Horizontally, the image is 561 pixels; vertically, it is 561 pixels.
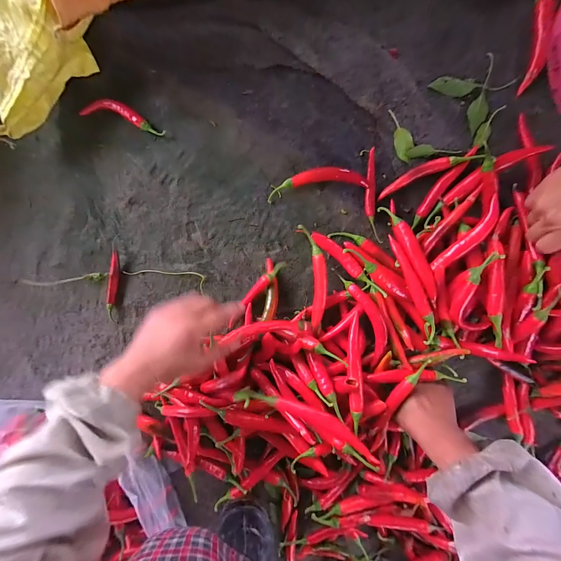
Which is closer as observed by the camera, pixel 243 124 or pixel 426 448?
pixel 426 448

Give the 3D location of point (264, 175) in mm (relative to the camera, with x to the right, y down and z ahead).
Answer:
(-26, -167, 423)

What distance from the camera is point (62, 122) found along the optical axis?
0.448 meters

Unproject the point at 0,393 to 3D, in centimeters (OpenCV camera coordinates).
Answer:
(-50.5, 20.4, 47.8)

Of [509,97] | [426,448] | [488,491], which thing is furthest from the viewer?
[509,97]

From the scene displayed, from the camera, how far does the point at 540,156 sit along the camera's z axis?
0.389 m

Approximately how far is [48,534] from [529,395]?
0.648m

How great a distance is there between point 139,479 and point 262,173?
53.7 centimetres

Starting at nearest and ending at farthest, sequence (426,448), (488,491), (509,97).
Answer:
(488,491) → (426,448) → (509,97)

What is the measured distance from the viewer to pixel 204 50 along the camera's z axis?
408 millimetres

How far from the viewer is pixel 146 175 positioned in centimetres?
44.2

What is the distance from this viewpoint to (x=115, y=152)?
447 mm

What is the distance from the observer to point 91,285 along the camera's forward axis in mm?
463

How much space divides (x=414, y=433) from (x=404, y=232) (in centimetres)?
28.2

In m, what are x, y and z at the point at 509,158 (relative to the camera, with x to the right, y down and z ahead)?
(0.328, -0.174, 0.381)

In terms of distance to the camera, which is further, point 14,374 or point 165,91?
point 14,374

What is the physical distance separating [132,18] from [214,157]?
0.798 feet

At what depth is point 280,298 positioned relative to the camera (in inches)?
18.13

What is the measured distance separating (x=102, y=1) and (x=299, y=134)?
288mm

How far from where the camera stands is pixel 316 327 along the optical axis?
420mm

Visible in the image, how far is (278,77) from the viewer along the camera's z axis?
1.303 ft

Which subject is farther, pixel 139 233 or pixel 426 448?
pixel 139 233

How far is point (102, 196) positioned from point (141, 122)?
14.1cm
